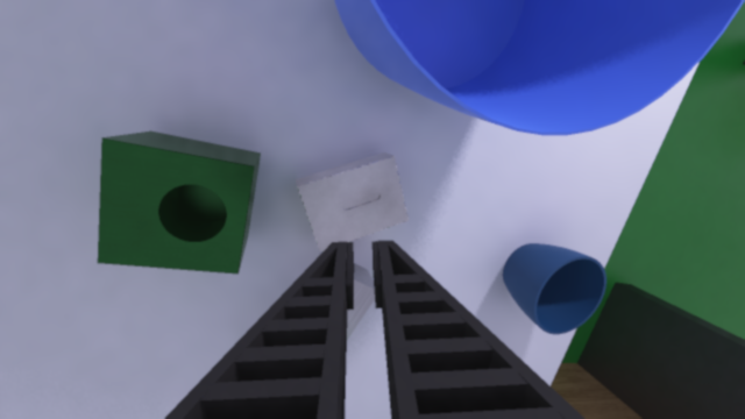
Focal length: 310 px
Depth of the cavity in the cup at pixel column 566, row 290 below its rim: 5.9 cm
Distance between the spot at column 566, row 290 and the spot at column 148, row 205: 39.4 cm
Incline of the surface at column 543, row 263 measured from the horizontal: 85°
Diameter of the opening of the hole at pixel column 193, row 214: 3.6 cm
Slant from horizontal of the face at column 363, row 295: 0°
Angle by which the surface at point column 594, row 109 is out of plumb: 9°
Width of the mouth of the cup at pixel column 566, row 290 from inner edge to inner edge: 8.1 cm
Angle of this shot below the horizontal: 67°
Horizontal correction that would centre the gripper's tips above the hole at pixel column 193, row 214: 7.6 cm
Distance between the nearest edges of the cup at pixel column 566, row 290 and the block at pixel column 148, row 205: 25.8 cm
